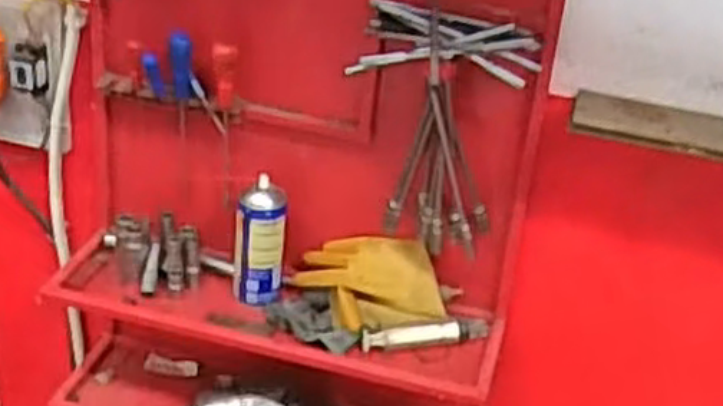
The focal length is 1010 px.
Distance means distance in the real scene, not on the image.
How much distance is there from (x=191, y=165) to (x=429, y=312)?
14.73 inches

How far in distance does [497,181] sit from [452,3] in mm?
249

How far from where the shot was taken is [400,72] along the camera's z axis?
1233 millimetres

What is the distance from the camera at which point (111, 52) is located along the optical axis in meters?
1.306

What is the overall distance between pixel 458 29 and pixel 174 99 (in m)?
0.395

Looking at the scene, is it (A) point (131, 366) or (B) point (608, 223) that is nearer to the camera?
(B) point (608, 223)

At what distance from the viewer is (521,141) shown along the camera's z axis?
1.236 meters

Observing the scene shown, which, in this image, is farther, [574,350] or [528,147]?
[574,350]

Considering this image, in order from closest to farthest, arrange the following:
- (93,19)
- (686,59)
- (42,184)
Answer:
(686,59) → (93,19) → (42,184)

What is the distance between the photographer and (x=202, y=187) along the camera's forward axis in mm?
1388

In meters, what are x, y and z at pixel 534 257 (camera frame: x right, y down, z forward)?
(0.227, 0.072, 1.325)

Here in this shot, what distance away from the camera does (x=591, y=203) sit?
4.157 ft

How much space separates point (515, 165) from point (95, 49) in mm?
559

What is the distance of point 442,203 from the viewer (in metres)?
1.243

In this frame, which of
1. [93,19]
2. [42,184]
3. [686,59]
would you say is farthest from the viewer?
[42,184]

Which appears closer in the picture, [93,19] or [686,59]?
[686,59]

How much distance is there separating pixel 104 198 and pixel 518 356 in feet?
2.039

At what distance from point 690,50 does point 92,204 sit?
0.833 meters

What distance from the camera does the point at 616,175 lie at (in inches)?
48.54

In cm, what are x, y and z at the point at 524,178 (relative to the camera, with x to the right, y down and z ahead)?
(20.3, -3.0, 124.9)

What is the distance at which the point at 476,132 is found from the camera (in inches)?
50.24

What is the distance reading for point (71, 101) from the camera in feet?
4.470

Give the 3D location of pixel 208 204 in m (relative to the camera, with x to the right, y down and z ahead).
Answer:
(-0.208, 0.001, 1.399)
